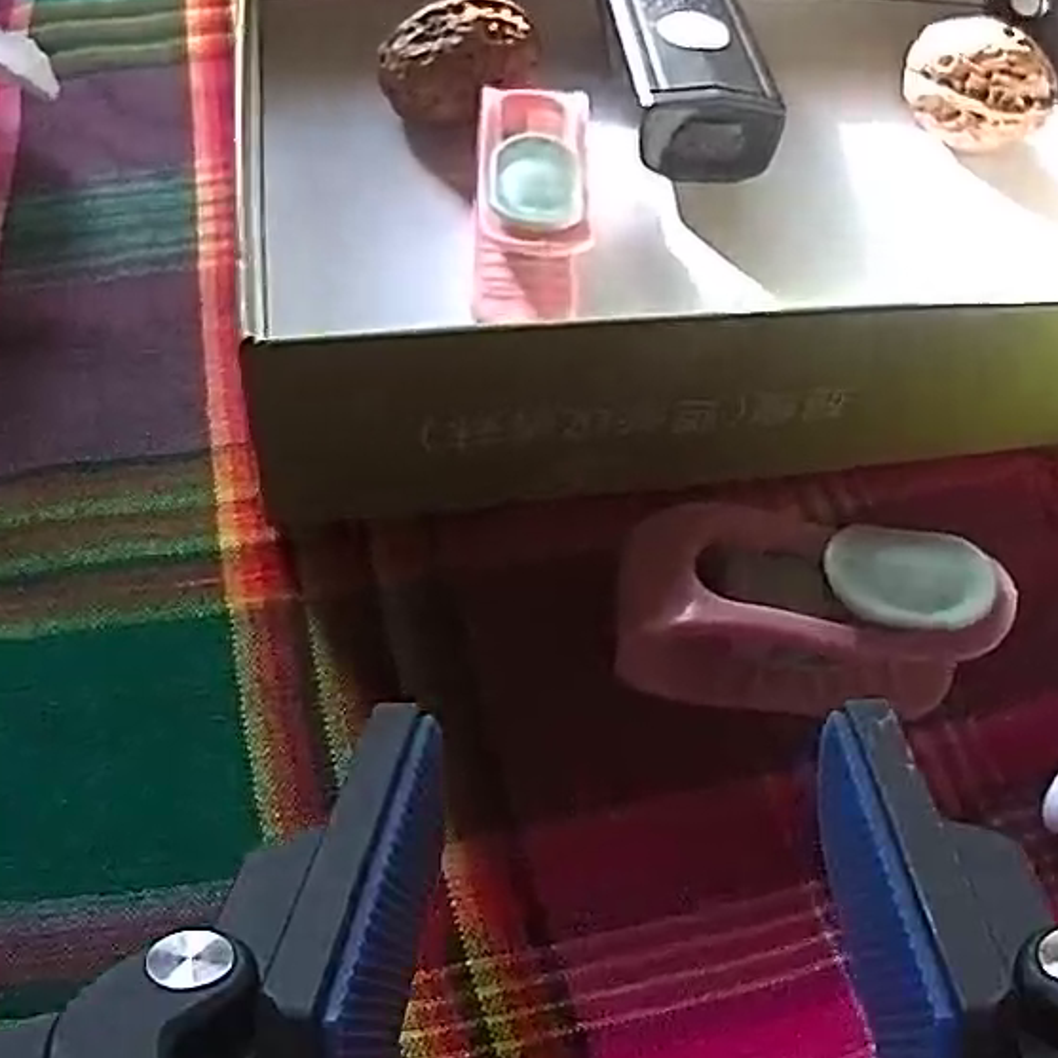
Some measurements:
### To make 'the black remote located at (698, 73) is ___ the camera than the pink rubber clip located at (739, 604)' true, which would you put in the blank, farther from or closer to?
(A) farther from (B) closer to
A

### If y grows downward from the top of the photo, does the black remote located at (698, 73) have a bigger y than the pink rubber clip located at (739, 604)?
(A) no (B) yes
A

